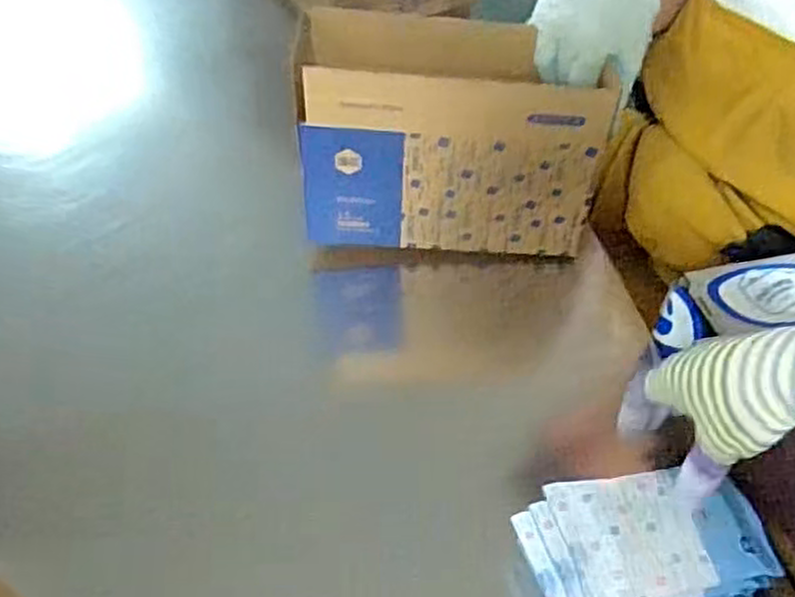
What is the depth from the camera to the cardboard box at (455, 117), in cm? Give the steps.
Edges: (296, 115), (616, 115)
True size across the line of sight: about 27.1 cm
Size in pixels = 616 - 296 = 320 px
Focal length: about 750 px
Depth = focal length * true size / size in pixels = 750 * 27.1 / 320 = 63.5 cm
